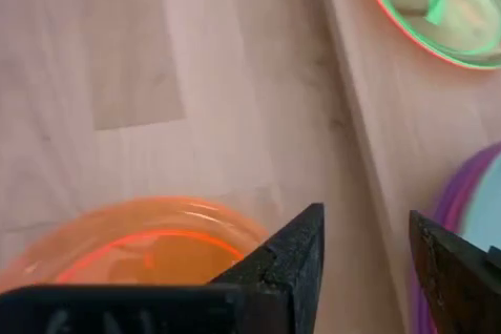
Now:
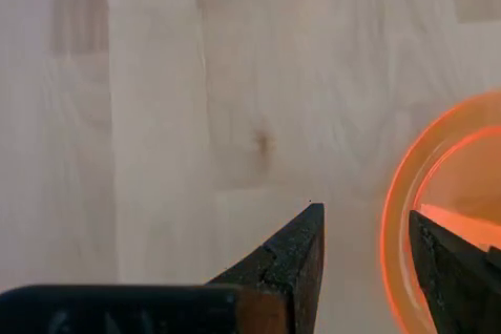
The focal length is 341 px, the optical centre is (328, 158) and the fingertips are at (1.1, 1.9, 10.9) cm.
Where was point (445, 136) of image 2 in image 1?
[73, 248]
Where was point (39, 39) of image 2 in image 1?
out of view
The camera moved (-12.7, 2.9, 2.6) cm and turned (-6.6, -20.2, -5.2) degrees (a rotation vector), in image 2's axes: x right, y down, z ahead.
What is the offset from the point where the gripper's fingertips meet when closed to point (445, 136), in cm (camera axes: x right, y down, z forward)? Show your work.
Match in image 1: (73, 248)
Lens distortion: small
With the camera's turn undone = (73, 248) rotated by (6.6, 20.2, 5.2) degrees = (225, 181)
Disparity in x = 225 - 445 = -220 px
Pixels from centre = 225 - 328 = -103 px
Depth = (focal length * move right - pixels from centre * move ahead) / disparity = (341 * (-12.7) - (-103) * 2.6) / (-220) = (-4330.7 - (-267.8)) / (-220) = -4062.9 / (-220) = 18.5 cm
Right of the camera = (x - centre x) * depth / focal length = (445 - 328) * 18.5 / 341 = 6.3 cm
Down from the camera = (y - centre y) * depth / focal length = (136 - 158) * 18.5 / 341 = -1.2 cm
Offset = (right, down, depth) - fingertips = (6.3, -1.2, 18.5) - (1.1, 1.9, 10.9) = (5.2, -3.1, 7.6) cm
Would closing now pinch that exact spot? no
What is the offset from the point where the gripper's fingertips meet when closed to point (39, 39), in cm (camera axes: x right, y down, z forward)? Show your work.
Match in image 1: out of view, so can't triangulate
Estimated depth ≈ 17.4 cm
Right of the camera ≈ -15.0 cm
Down from the camera ≈ -6.2 cm
Offset = (right, down, depth) - fingertips = (-15.0, -6.2, 17.4) - (1.1, 1.9, 10.9) = (-16.1, -8.1, 6.5) cm
Would closing now pinch that exact spot? no
